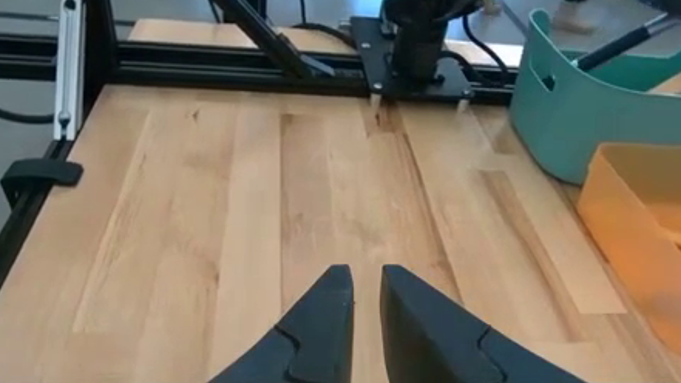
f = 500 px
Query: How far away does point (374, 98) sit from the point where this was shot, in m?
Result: 0.579
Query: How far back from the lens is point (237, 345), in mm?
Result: 332
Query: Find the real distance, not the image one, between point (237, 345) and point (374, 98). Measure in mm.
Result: 342
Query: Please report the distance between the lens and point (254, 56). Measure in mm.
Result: 602
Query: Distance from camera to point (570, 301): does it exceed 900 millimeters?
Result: no
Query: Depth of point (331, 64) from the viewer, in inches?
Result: 24.6
